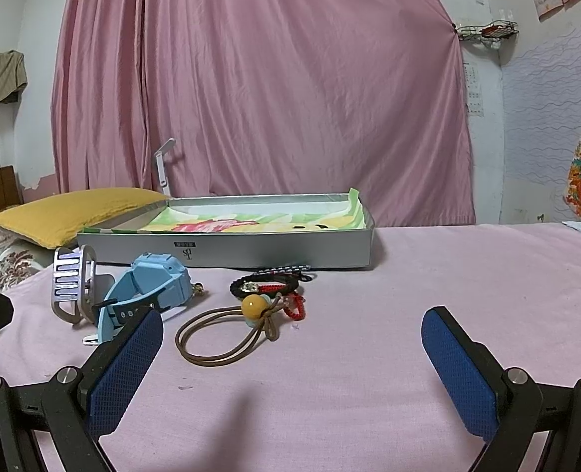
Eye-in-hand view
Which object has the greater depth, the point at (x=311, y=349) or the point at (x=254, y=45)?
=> the point at (x=254, y=45)
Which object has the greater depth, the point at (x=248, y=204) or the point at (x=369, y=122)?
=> the point at (x=369, y=122)
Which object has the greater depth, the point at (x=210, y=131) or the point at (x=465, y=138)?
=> the point at (x=210, y=131)
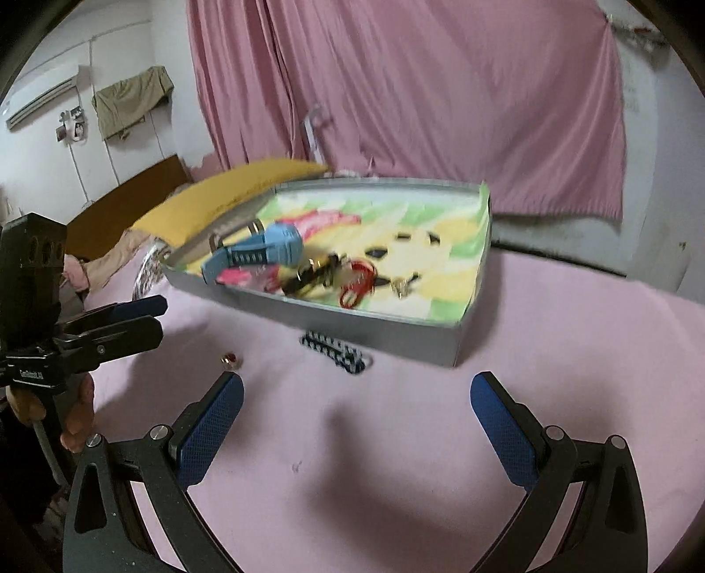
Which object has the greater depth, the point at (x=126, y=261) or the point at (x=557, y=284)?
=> the point at (x=126, y=261)
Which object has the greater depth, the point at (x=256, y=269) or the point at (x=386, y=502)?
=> the point at (x=256, y=269)
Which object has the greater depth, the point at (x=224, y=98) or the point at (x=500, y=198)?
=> the point at (x=224, y=98)
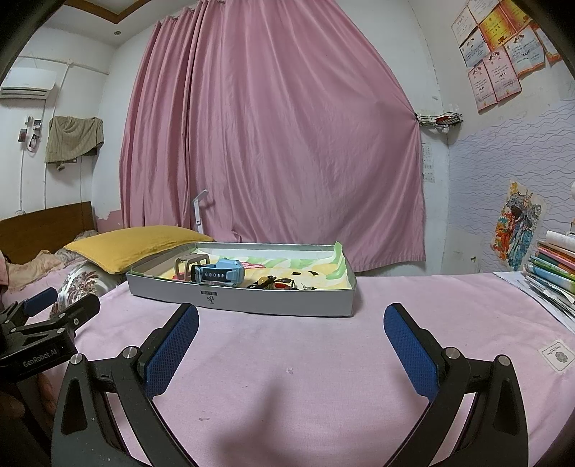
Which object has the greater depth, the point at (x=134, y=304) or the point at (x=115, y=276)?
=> the point at (x=115, y=276)
